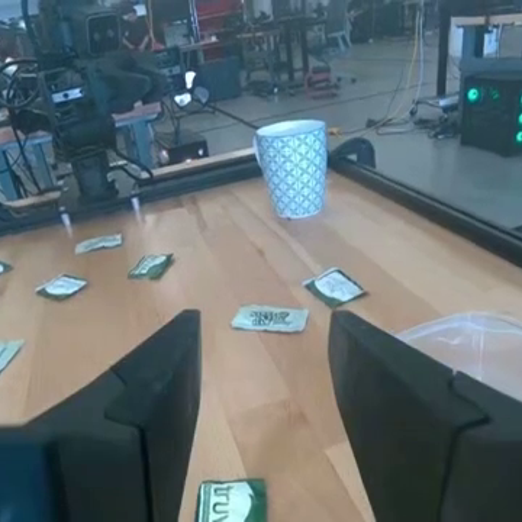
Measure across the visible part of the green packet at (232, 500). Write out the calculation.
Physical size: about 3.5 cm
Edge pixels: (197, 500), (266, 500)
Size in the image = 266 - 197 = 69 px
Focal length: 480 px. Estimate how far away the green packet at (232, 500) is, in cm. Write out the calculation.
Distance from the camera = focal length * physical size / size in the image = 480 * 3.5 / 69 = 24.3 cm
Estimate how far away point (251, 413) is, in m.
0.304
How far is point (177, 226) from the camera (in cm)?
62.7
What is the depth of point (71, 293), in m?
0.500
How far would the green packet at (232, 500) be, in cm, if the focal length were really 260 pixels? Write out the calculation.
Distance from the camera = focal length * physical size / size in the image = 260 * 3.5 / 69 = 13.2 cm
